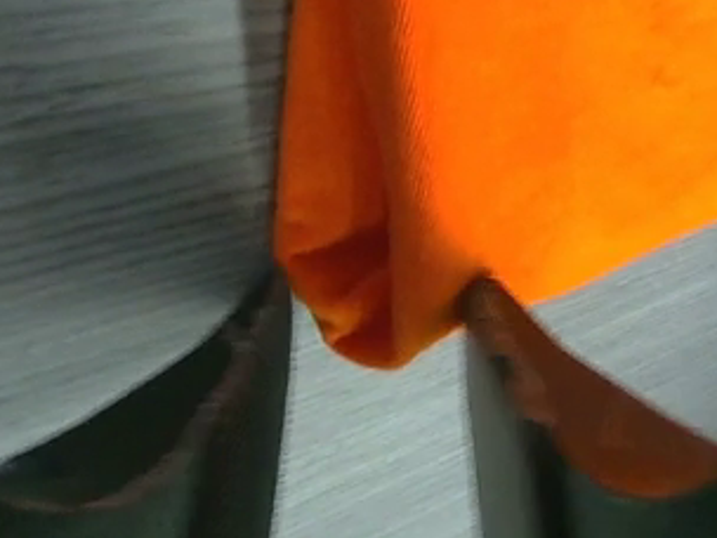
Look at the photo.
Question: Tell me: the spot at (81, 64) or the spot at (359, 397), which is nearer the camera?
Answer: the spot at (81, 64)

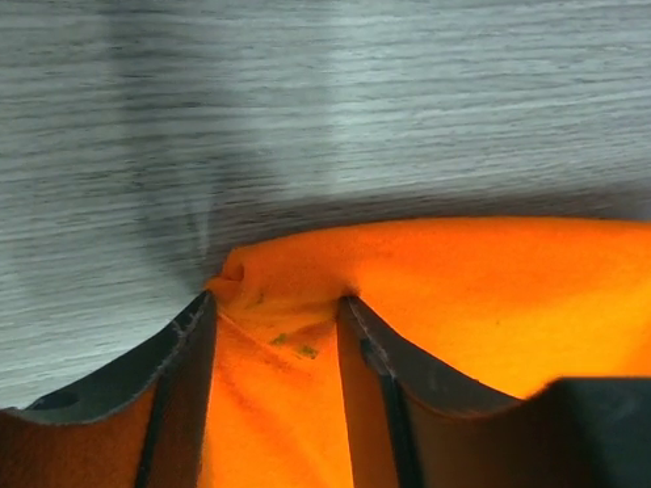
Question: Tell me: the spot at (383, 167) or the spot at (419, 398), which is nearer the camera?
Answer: the spot at (419, 398)

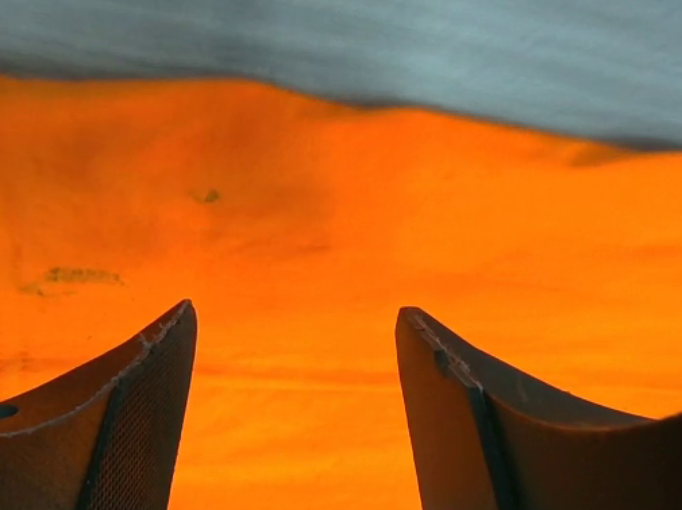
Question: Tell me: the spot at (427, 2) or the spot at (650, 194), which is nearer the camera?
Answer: the spot at (427, 2)

